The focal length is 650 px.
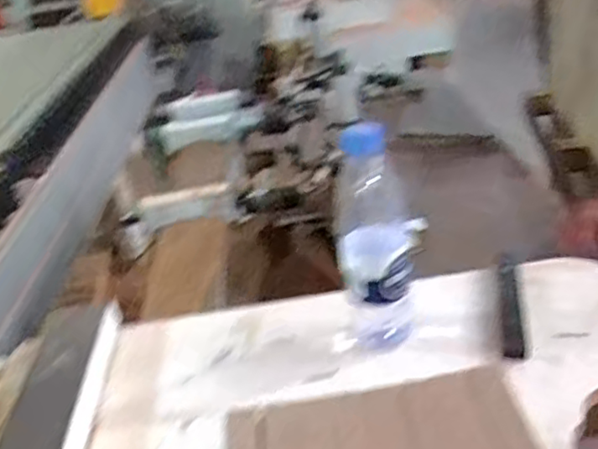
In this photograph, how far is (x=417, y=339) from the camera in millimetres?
677

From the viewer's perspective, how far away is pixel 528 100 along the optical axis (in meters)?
2.517

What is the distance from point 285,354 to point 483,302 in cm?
21.9

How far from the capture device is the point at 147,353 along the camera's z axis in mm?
705

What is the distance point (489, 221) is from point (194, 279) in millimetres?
672

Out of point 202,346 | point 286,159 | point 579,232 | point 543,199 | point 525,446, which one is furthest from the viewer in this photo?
point 286,159

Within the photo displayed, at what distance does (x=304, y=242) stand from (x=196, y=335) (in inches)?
37.35

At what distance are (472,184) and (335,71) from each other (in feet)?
1.522

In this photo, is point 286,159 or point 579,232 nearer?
point 579,232

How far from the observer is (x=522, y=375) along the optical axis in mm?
606

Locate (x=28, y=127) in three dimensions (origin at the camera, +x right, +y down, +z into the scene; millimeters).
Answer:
(-889, -316, 2175)

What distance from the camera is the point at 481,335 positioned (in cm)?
65.8

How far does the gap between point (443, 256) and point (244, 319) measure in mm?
918

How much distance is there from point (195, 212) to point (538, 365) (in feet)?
3.676

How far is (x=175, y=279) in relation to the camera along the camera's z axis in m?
1.422

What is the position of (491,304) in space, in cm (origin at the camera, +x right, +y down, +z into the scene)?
(20.6, 8.5, 69.2)

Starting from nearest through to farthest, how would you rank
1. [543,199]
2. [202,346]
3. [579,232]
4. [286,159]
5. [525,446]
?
[525,446] → [202,346] → [579,232] → [543,199] → [286,159]

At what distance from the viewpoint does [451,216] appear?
148.5 centimetres

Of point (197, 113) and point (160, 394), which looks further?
point (197, 113)

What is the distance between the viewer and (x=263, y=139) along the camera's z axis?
212.7cm

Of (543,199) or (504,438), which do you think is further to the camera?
(543,199)

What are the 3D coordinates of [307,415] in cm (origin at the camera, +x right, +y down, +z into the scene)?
(0.6, 14.2, 48.3)

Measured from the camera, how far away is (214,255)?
1.341 meters
